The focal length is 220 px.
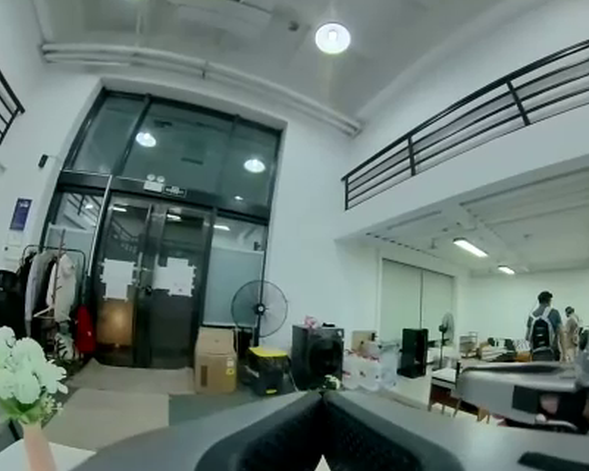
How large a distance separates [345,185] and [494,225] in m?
2.990

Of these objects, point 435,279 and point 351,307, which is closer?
point 351,307

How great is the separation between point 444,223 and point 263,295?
3371mm

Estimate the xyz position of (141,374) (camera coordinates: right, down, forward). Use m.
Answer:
(-2.248, 1.850, 2.480)

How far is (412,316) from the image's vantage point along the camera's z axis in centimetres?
501.1

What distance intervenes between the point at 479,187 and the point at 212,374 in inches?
150.84

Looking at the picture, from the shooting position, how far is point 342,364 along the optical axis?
2.885 meters

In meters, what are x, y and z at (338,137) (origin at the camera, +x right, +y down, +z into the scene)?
(0.983, -2.334, 5.133)

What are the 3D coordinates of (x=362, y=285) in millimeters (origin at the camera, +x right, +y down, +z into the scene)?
(1403, 1015, 4404)

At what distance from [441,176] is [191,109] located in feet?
15.224

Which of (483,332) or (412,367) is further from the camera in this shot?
(483,332)

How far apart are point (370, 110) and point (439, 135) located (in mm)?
2232

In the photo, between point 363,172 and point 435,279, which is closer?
point 363,172

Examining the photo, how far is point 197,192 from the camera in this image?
377.8 centimetres

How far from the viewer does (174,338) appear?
307.2 centimetres

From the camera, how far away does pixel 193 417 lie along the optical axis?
5.439ft

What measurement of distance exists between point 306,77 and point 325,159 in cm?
172.9

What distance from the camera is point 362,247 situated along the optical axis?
182.55 inches

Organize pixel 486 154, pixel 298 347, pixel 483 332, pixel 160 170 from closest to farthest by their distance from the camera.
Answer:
pixel 486 154, pixel 298 347, pixel 160 170, pixel 483 332

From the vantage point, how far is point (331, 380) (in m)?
2.420

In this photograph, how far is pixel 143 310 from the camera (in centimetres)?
300.9

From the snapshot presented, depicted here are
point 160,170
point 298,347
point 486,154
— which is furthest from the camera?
point 160,170

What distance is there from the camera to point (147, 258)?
10.626 ft
